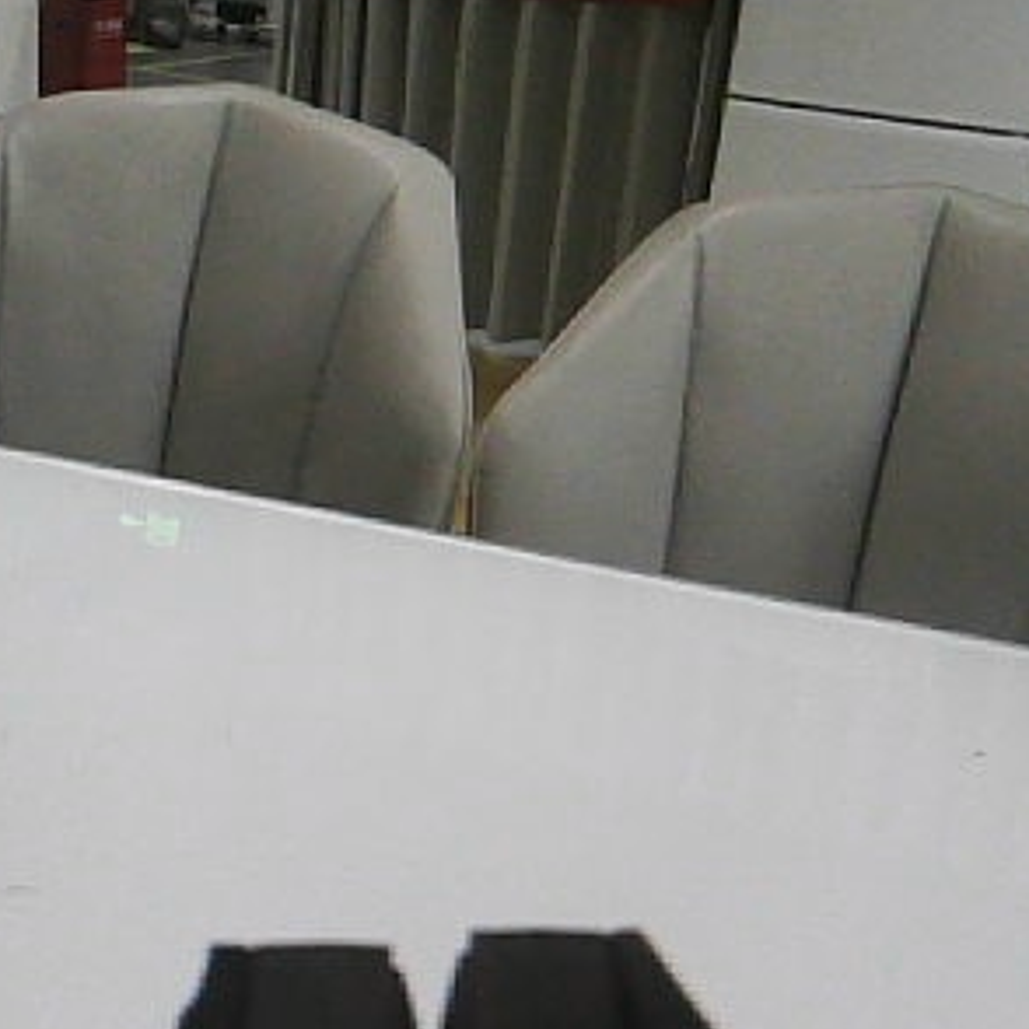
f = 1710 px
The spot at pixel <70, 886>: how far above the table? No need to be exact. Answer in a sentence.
The spot at pixel <70, 886> is 0mm above the table.
